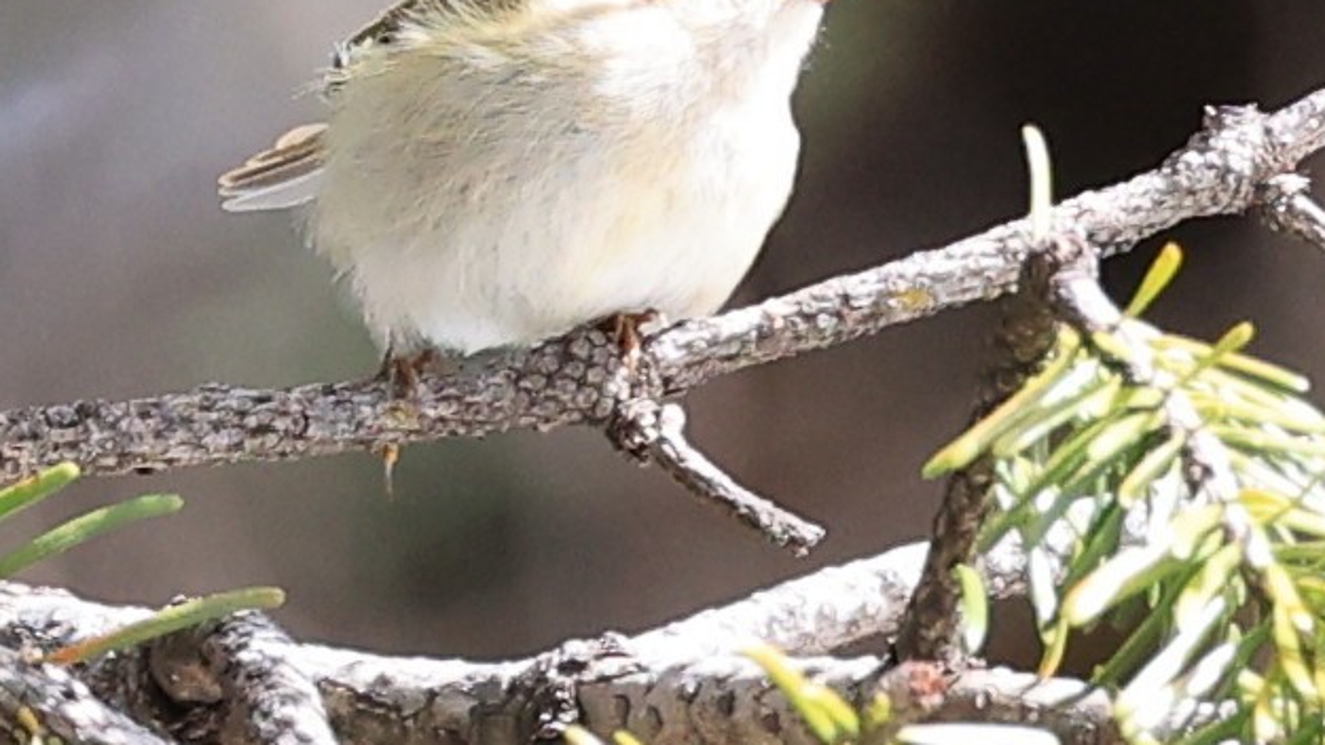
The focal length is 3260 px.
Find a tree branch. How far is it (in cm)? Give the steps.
Pixel: (974, 487)
Opposite edges: (917, 657), (1038, 267)
Span in the image = √((1038 - 917)² + (657 - 267)²) = 408 px
True span ≈ 3.8 cm
Depth = focal length × true span / span in the image = 3260 × 3.8 / 408 = 30.4 cm
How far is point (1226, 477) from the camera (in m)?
0.290
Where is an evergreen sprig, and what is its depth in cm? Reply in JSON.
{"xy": [1249, 593], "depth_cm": 28.8}
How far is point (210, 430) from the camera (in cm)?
40.6
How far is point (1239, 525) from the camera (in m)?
0.288
